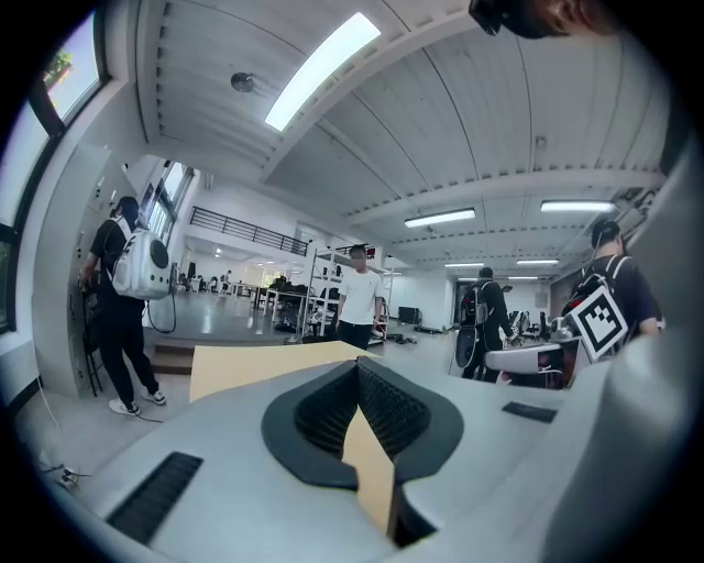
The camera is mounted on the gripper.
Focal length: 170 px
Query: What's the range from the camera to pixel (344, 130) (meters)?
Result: 1.457 meters.
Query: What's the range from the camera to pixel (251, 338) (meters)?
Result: 2.227 meters.
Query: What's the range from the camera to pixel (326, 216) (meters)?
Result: 3.205 meters.
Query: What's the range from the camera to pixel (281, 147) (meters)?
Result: 1.597 meters.
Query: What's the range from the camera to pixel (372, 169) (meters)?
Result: 2.041 meters.
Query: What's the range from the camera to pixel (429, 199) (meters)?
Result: 2.286 meters.
